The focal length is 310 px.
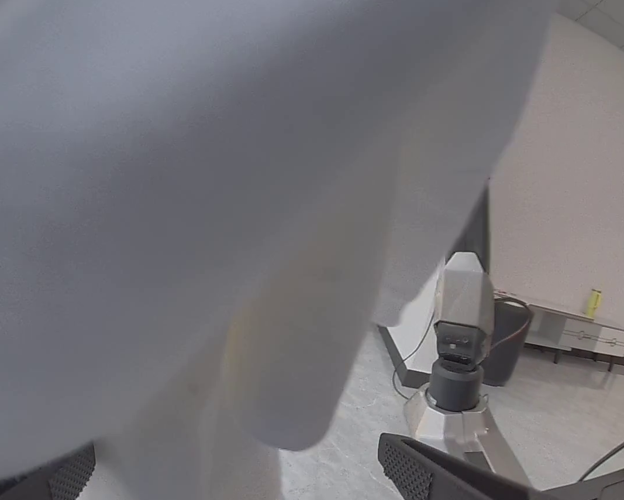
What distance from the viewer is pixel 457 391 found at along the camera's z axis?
420 mm

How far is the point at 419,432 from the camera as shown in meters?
0.413

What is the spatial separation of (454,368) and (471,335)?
66 millimetres

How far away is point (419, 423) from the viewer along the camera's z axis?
426 millimetres

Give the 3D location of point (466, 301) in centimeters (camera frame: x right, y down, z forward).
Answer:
(21.3, 6.5, 40.9)

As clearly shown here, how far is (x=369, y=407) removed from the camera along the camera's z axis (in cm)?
117.4

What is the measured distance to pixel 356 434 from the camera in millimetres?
987

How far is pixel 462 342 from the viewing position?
410mm

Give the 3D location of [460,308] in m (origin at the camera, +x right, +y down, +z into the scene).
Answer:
(0.206, 0.074, 0.412)

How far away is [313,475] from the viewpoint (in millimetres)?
757

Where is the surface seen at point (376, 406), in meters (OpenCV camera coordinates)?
(0.294, 0.632, 1.197)

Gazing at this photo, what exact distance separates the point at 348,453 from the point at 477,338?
72.3 centimetres

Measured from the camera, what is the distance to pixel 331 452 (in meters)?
0.867

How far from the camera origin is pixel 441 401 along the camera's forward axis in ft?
1.411
